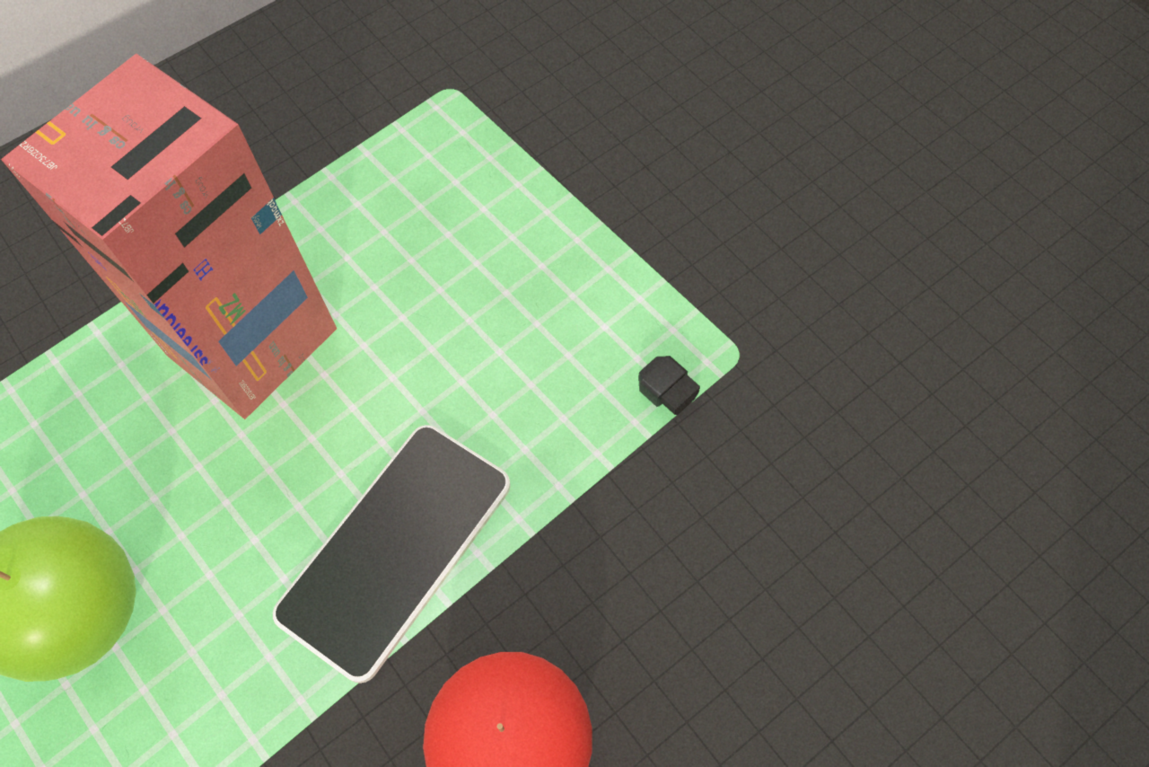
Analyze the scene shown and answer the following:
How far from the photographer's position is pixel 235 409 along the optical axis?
1.940 feet

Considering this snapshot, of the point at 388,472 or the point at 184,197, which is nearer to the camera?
the point at 184,197

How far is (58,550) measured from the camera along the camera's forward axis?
1.626ft

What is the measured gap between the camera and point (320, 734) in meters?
0.52

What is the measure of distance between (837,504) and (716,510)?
6.9 centimetres

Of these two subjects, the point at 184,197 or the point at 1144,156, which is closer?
the point at 184,197

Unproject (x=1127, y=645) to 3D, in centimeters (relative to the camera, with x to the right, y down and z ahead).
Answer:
(29.6, 14.0, 53.4)

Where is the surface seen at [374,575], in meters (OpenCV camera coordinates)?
(-0.111, 0.106, 0.551)

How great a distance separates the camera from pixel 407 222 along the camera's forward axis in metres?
0.66

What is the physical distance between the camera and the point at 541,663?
48.3 centimetres

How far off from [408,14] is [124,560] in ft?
1.46

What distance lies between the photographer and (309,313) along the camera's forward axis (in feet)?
1.95

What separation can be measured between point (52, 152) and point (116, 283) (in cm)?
8.3

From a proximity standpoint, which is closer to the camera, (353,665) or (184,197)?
(184,197)

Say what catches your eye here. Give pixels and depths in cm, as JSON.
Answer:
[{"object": "plug", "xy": [667, 384], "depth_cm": 58.9}]

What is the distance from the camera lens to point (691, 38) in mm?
731

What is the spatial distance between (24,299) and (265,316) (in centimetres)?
20.2

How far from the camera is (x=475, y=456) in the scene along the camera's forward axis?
0.58 meters
